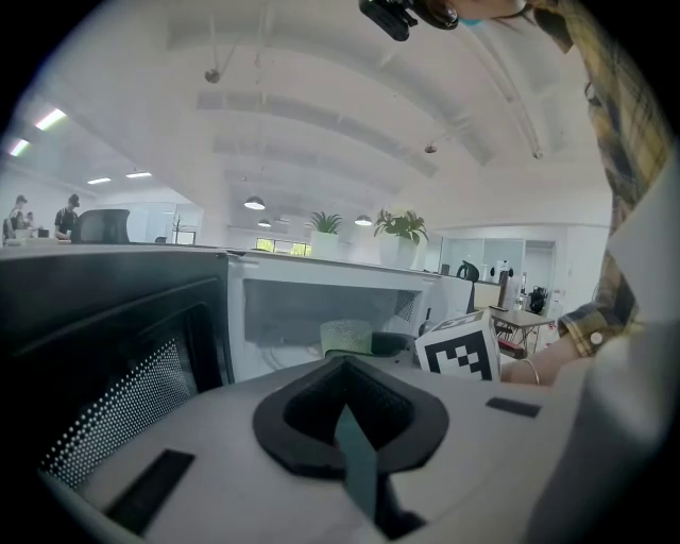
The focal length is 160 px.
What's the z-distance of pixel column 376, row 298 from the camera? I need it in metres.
Somewhere near 0.384 metres.
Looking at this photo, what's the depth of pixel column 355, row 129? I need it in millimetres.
Close to 2449 millimetres.
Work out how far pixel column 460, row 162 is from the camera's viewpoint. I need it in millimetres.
It's about 2520 millimetres away.
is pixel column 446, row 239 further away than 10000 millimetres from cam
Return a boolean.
False
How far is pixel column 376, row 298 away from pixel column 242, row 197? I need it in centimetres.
That's roughly 585.7 centimetres.
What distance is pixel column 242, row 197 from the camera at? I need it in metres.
Roughly 4.480 metres.
